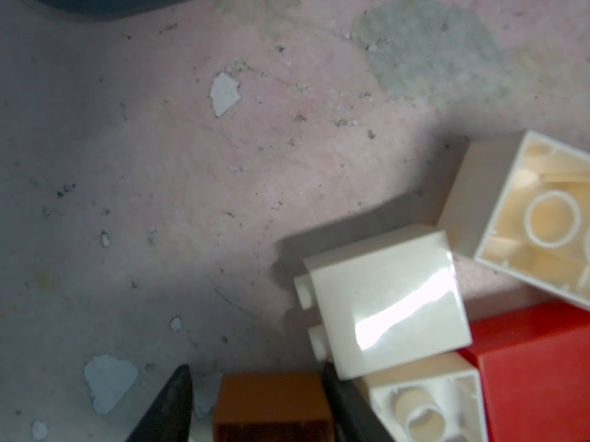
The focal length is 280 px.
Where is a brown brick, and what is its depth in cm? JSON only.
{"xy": [271, 406], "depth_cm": 8.0}
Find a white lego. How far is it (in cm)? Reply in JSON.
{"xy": [387, 300], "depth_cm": 7.7}
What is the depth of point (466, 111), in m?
0.088
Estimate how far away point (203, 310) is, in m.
0.095
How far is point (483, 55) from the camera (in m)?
0.087
